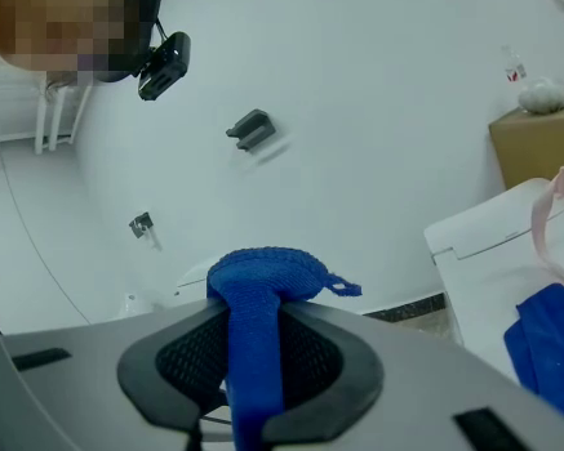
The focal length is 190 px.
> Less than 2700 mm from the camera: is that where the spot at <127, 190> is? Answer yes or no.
yes
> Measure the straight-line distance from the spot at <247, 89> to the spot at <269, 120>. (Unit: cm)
18.5 cm
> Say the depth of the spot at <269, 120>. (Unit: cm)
Depth: 72.5 cm.
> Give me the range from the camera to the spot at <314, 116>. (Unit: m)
About 0.672 m.
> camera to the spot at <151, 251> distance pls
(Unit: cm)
140.2 cm or so.
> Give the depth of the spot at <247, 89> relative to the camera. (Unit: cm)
71.2 cm.
